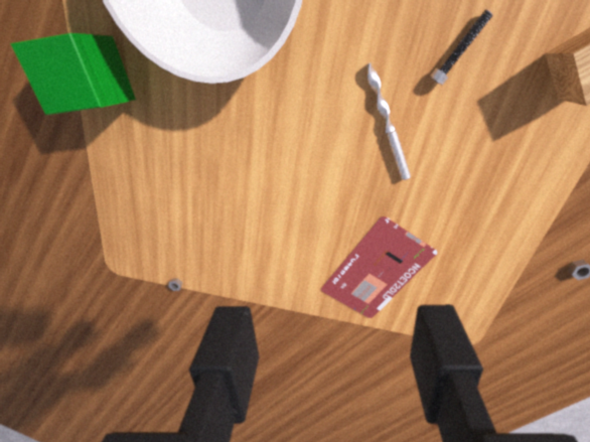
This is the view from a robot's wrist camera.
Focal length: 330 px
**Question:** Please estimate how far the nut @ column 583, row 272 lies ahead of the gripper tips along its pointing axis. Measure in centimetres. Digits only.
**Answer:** 14.2

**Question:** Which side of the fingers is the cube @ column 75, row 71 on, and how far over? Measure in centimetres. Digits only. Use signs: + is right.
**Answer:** -14.0

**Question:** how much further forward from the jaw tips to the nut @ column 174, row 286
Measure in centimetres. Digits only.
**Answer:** 16.2

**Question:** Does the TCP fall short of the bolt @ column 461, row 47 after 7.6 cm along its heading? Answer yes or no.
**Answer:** yes

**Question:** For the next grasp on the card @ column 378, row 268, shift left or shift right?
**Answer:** right

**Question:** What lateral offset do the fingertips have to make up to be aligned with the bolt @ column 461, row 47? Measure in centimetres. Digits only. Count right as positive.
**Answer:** 7.1

